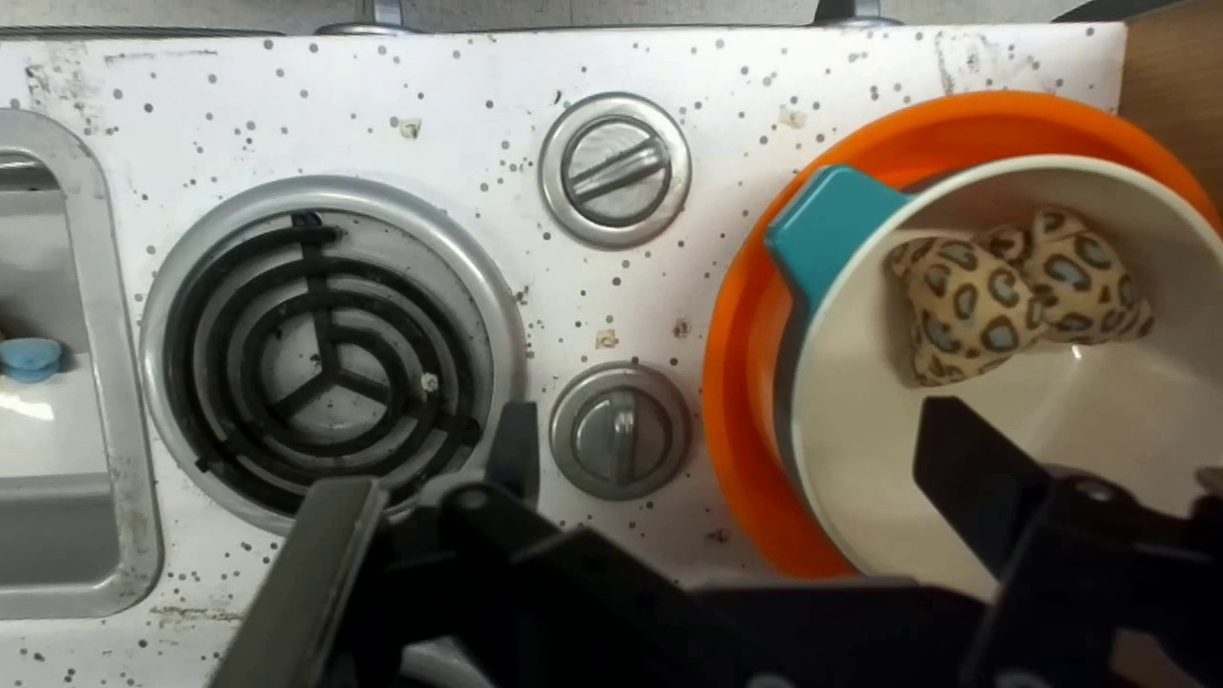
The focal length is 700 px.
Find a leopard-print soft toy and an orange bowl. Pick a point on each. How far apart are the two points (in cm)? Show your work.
Leopard-print soft toy: pixel (978, 311), depth ≈ 20.0 cm
Orange bowl: pixel (957, 132), depth ≈ 19.3 cm
Gap in the image plane ≈ 5.0 cm
Depth gap = 20.0 - 19.3 = 0.7 cm
Distance = √(gap in the image plane² + depth gap²) = √(5.0² + 0.7²) = 5.0 cm
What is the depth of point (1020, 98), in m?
0.190
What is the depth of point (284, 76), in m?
0.239
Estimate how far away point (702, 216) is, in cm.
25.3
